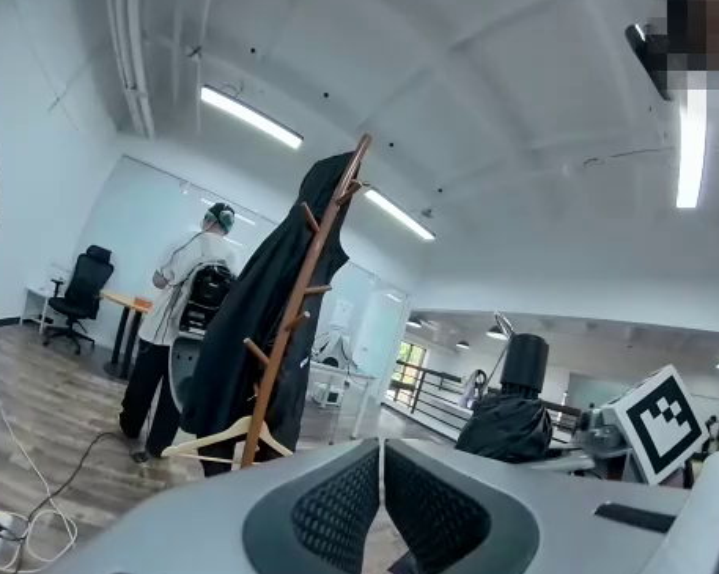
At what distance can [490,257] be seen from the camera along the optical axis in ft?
13.44

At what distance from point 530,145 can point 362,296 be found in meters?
3.57

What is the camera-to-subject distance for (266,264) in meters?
0.69

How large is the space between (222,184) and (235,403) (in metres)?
3.70

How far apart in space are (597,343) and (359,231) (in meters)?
4.83

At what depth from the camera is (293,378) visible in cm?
63.1

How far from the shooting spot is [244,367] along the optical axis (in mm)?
610

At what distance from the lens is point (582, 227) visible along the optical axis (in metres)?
2.87

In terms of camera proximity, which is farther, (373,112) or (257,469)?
(373,112)

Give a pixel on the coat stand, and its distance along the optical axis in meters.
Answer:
(294,321), 0.596 meters

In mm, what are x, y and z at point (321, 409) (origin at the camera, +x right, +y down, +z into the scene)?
(-579, 1761, 3143)

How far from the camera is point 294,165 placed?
12.513 feet

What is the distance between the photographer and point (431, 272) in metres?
5.05

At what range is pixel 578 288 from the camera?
2720 mm

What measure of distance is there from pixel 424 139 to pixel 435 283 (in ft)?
9.11

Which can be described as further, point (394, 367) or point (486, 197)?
point (394, 367)

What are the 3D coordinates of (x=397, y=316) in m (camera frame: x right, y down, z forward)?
(0.803, 0.629, 4.985)
